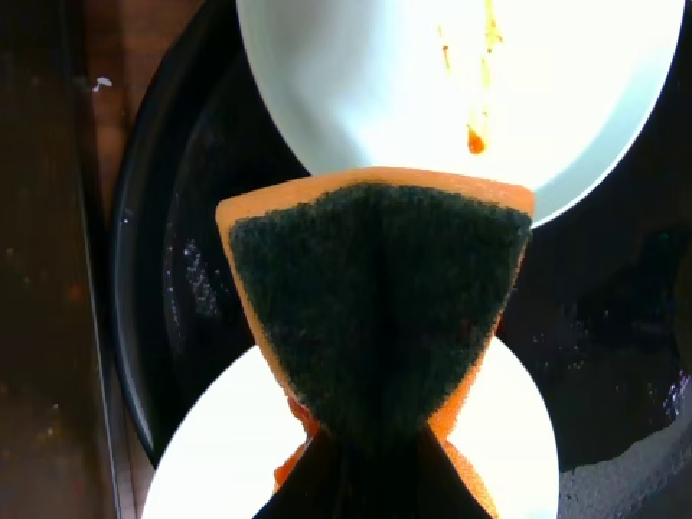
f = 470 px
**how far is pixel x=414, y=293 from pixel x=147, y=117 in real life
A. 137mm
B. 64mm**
A

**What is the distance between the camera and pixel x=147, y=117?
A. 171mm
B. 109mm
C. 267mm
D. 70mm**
A

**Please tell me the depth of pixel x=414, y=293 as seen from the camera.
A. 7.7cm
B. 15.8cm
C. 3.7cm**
A

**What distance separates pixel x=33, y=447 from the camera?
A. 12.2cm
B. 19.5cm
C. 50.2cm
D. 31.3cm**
B

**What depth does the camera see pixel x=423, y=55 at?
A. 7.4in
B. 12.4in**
A

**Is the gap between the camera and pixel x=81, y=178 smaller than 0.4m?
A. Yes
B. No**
A

